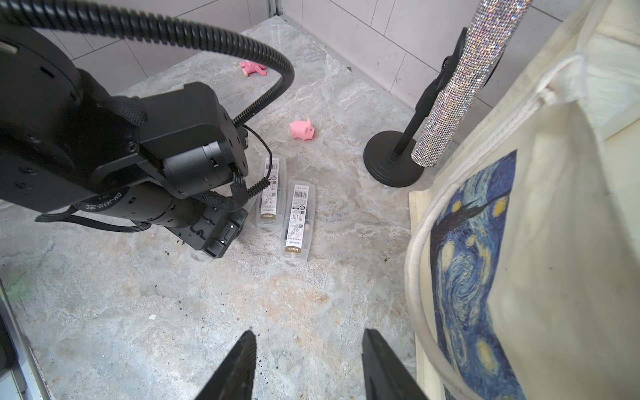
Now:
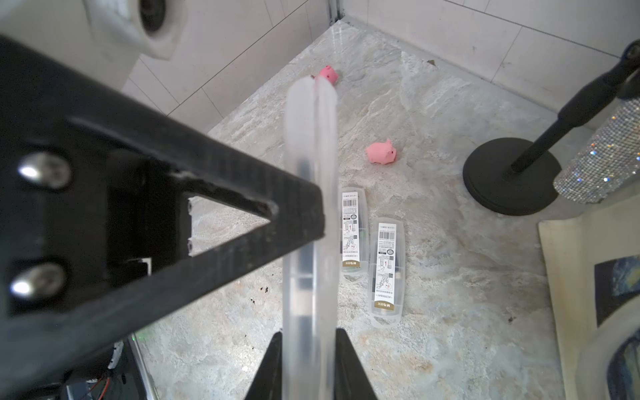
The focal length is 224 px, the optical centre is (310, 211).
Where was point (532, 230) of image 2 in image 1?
[405, 197]
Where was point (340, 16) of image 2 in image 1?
[278, 13]
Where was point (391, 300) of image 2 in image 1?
[299, 245]
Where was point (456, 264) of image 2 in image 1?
[352, 220]
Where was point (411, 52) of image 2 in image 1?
[334, 57]
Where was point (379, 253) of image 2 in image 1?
[293, 208]
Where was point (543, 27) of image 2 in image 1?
[417, 54]
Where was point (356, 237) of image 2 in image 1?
[274, 195]
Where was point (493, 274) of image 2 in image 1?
[377, 227]
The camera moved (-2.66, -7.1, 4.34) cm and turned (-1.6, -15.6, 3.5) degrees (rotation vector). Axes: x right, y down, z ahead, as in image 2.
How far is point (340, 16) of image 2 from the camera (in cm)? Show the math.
In image 1: (278, 13)
Lens distortion: small, but non-square pixels can throw off triangulation
Depth ≈ 57.6 cm
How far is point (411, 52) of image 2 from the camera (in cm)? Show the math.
In image 1: (334, 57)
Lens distortion: small, but non-square pixels can throw off triangulation
Depth ≈ 47.3 cm
